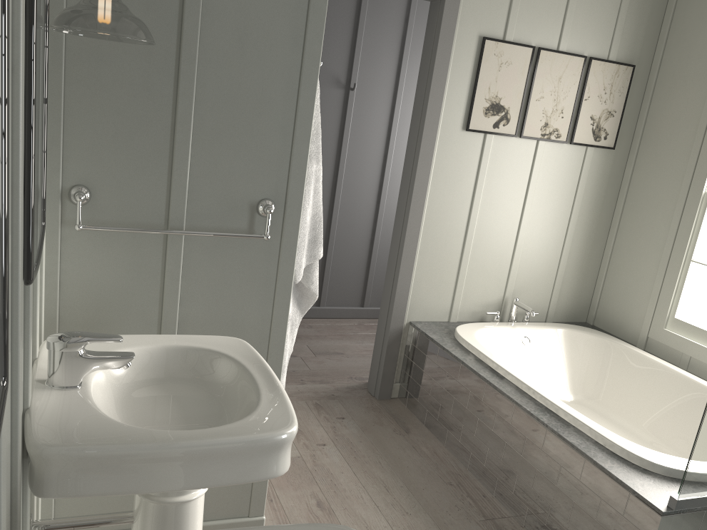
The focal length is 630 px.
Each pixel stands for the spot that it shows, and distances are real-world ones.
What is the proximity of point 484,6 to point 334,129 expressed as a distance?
1501 mm

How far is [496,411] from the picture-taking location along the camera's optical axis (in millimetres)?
2803

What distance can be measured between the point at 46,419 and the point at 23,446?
0.34 feet

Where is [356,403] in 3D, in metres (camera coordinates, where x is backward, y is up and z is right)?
(-3.47, -0.76, 0.01)

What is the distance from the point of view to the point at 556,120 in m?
3.51

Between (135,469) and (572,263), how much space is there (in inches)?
127

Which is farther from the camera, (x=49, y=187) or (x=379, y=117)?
(x=379, y=117)

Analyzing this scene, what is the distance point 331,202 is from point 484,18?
1.77 meters

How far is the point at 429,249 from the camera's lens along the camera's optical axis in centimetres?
344

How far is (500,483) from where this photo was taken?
2.76 metres

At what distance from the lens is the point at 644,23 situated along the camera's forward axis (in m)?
3.58

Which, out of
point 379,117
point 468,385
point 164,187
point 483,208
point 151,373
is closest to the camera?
point 151,373

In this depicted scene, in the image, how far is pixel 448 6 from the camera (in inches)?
121

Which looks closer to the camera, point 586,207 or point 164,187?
point 164,187

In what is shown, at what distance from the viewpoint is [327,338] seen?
4.38 metres

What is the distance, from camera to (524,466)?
2628 mm

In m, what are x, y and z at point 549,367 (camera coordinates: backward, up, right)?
(-3.60, -0.57, 1.09)

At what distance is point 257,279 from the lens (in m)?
2.01

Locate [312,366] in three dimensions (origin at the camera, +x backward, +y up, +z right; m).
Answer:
(-3.87, -0.62, -0.25)

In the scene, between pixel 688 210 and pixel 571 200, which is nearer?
pixel 688 210

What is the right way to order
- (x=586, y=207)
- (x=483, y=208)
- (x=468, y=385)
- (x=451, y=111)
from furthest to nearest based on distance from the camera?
1. (x=586, y=207)
2. (x=483, y=208)
3. (x=451, y=111)
4. (x=468, y=385)

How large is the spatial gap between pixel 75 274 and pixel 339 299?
312 cm

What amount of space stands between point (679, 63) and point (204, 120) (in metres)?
2.85
